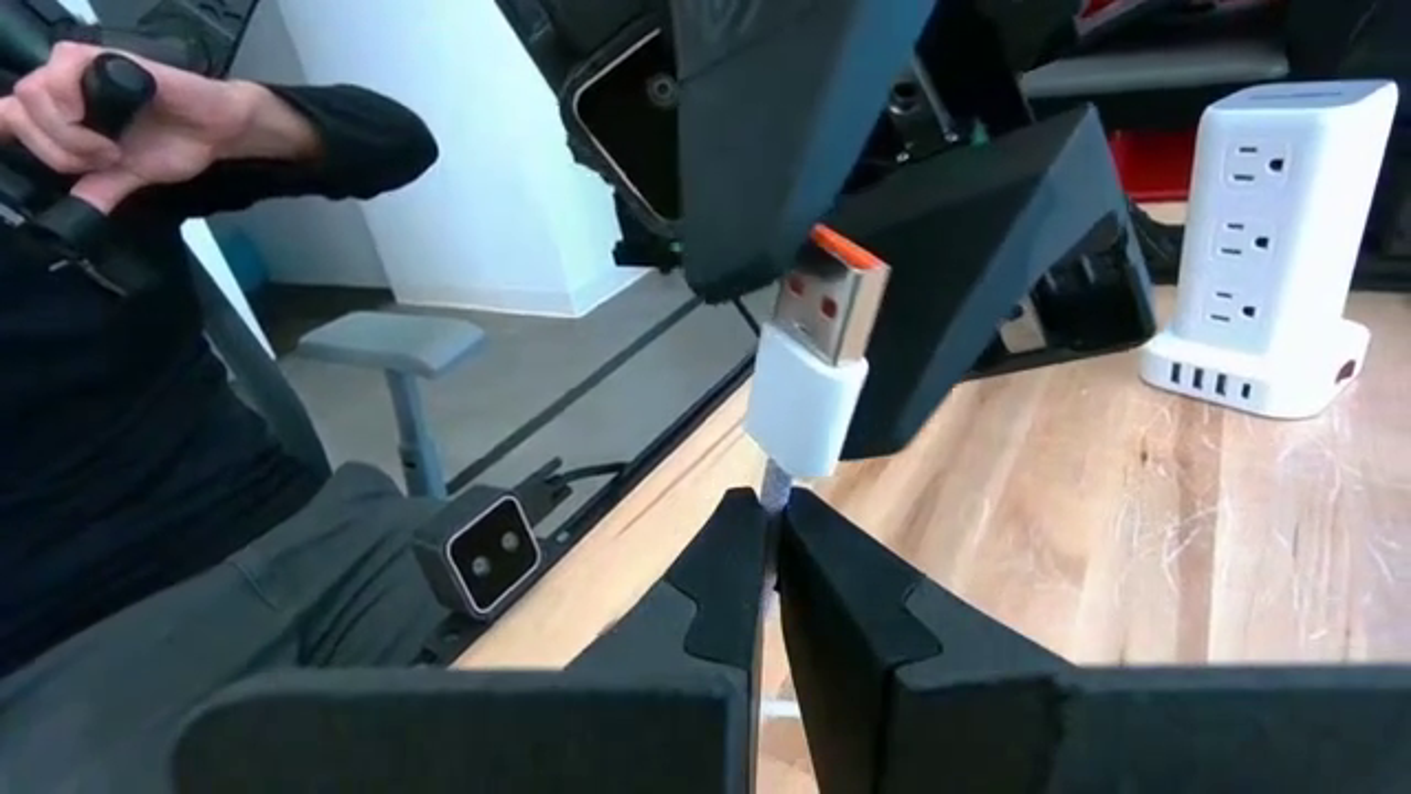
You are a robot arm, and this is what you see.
Which is the shorter object by length in real life, the white USB plug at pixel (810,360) or the white USB charger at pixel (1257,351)?
The white USB plug

Which way must the white USB charger move to reach the white USB plug, left or right?
Left

Thinking about the white USB plug, would the white USB charger need to go farther away from the camera or closer to the camera to end up in the same spot?
Closer

